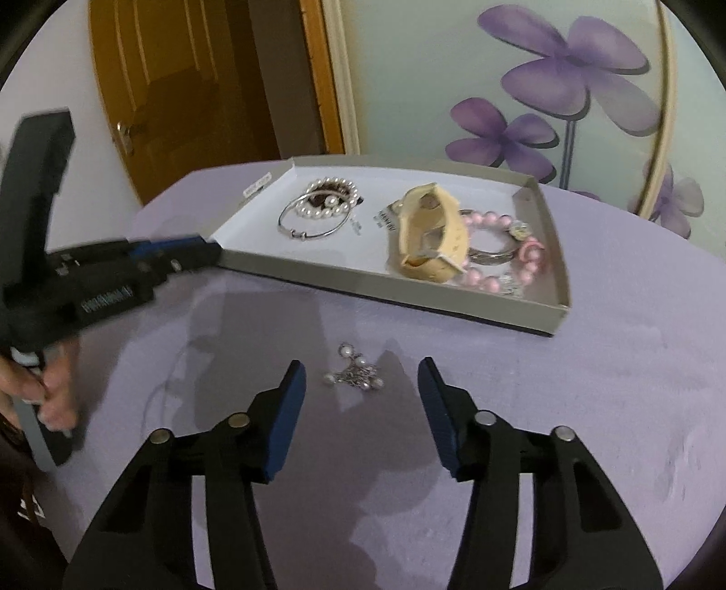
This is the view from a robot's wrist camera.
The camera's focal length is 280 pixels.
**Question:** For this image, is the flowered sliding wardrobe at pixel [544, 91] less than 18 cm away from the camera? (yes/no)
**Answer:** no

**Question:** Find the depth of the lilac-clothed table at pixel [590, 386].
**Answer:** The lilac-clothed table at pixel [590, 386] sits about 11.6 cm away.

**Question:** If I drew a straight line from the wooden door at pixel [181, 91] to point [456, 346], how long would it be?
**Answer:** Best guess: 157.5 cm.

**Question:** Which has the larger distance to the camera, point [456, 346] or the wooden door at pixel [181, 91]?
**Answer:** the wooden door at pixel [181, 91]

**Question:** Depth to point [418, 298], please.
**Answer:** The depth is 16.1 cm.

